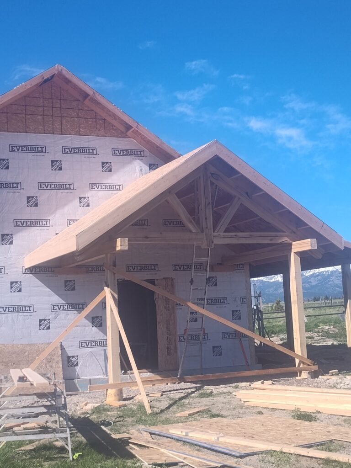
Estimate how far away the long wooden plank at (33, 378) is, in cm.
661.3
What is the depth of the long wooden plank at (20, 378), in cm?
696.9
